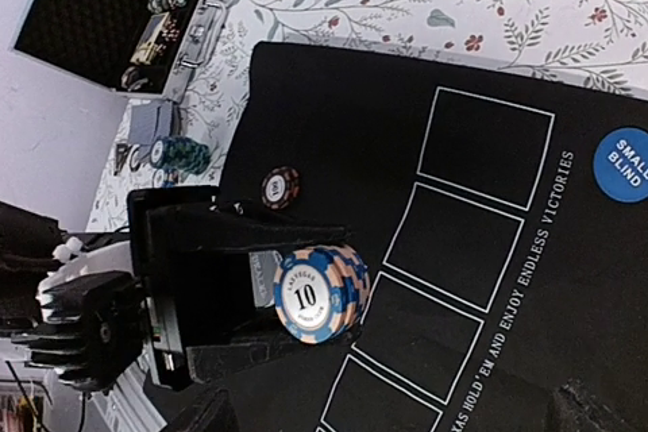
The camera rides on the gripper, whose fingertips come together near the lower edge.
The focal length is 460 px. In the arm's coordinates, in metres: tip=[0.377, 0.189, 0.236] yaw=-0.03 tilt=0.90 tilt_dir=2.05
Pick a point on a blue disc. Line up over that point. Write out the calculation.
Blue disc: at (628, 158)
Going straight down, the gripper lands at: (568, 341)
Gap right in the image: about 0.056 m
Gap up in the image: about 0.113 m
Image right, in the arm's axes = (cos(yaw), sin(yaw)) = (cos(-0.03), sin(-0.03)) = (1.000, -0.030)
Image up, in the arm's axes = (-sin(yaw), cos(yaw)) = (0.030, 1.000)
Move = gap right * image right + gap up * image up = 0.056 * (1.000, -0.030) + 0.113 * (0.030, 1.000) = (0.059, 0.111) m
New position = tip + move = (0.377, 0.189) + (0.059, 0.111) = (0.436, 0.300) m
Length of the move = sqrt(0.059^2 + 0.111^2) = 0.126 m
Lined up already (within 0.02 m)? 0.126 >= 0.02, so no
